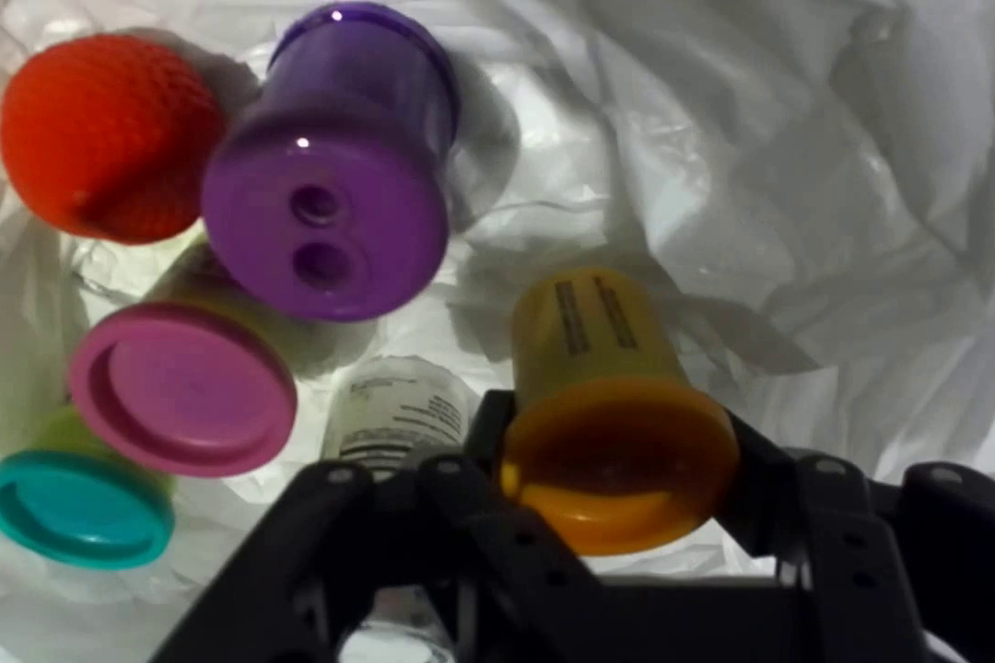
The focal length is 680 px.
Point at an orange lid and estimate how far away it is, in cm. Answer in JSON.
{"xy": [620, 467], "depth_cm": 14.2}
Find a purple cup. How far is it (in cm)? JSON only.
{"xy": [331, 203], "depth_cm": 11.9}
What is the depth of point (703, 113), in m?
0.15
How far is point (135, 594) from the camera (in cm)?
23.0
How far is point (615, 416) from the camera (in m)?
0.14
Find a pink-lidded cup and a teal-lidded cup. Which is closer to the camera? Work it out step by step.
Pink-lidded cup: pixel (189, 387), depth ~ 15.8 cm
Teal-lidded cup: pixel (77, 506), depth ~ 19.1 cm
Comparison: 15.8 < 19.1
Answer: pink-lidded cup
